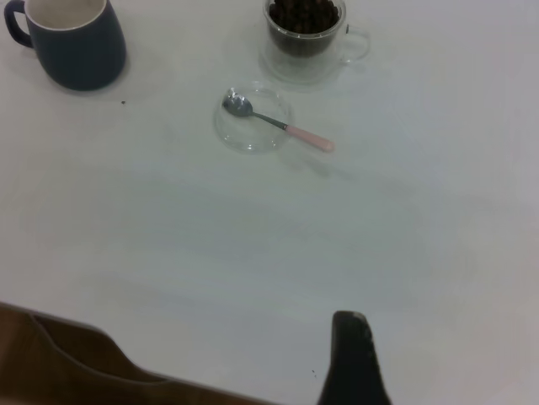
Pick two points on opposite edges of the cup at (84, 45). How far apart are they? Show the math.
Real span ~ 11.1 cm
Endpoints: (23, 45), (125, 45)
Span in the image = 125 - 23 = 102 px
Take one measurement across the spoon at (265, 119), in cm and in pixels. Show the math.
Real span ~ 13.0 cm
Endpoints: (224, 98), (328, 152)
Span in the image = sqrt((328 - 224)**2 + (152 - 98)**2) = 117 px
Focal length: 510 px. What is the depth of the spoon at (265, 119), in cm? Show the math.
Depth = focal length * real span / span in the image = 510 * 13.0 / 117 = 56.7 cm
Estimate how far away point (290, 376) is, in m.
0.439
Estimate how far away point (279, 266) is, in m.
0.483
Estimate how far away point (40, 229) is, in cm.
48.8
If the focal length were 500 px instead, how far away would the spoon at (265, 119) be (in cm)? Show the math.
Depth = focal length * real span / span in the image = 500 * 13.0 / 117 = 55.6 cm
